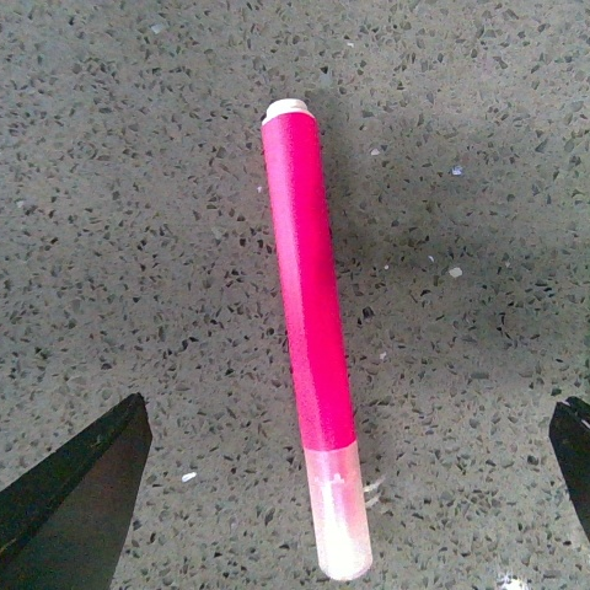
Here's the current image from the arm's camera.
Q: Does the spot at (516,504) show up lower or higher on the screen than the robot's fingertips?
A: lower
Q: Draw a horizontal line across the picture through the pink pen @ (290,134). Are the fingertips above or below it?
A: below
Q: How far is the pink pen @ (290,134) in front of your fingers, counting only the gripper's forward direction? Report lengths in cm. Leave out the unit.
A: 5.7
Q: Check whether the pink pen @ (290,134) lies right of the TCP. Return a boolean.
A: false
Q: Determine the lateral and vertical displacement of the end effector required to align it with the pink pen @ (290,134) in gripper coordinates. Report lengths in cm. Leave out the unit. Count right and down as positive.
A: (-1.1, -4.3)
